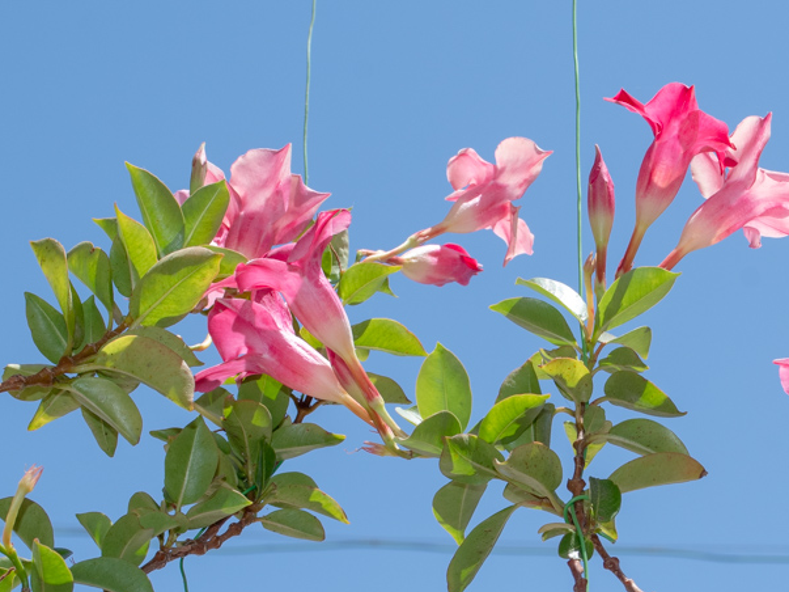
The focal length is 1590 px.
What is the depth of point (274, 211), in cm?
52.9
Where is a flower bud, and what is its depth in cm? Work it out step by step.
Position in the image: (599, 207)
Edge pixels: (598, 146), (599, 275)
Span in pixels = sqrt((599 - 598)^2 + (275 - 146)^2) = 129 px
Actual span: about 4.2 cm
Distance from the camera = focal length * actual span / span in pixels = 1590 * 4.2 / 129 = 51.8 cm
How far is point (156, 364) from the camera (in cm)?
48.3
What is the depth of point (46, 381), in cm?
49.6
